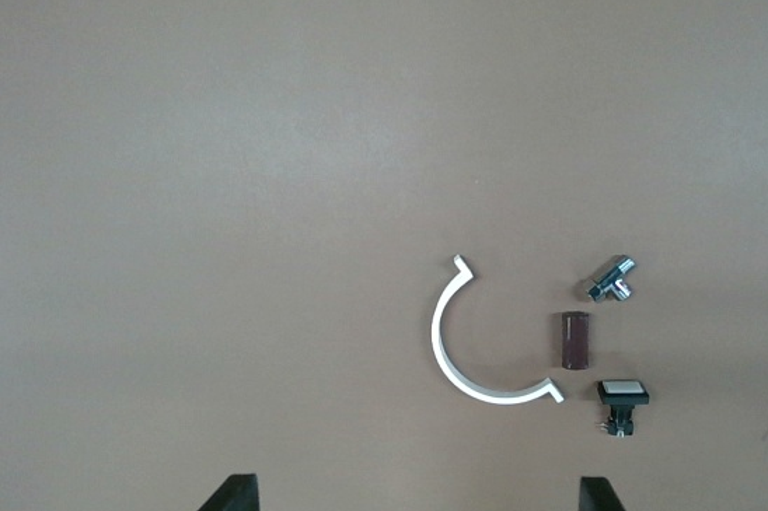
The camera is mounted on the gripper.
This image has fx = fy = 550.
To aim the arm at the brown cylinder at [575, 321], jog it 0.14 meters right and 0.00 meters up.
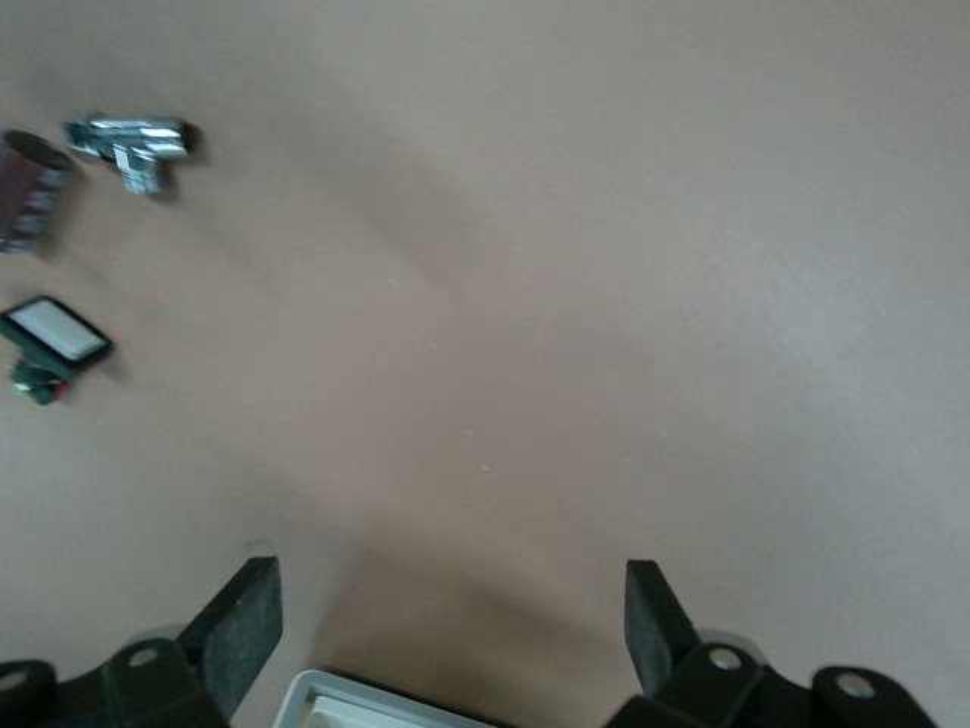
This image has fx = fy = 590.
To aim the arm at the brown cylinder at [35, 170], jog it 0.22 meters left and 0.15 meters up.
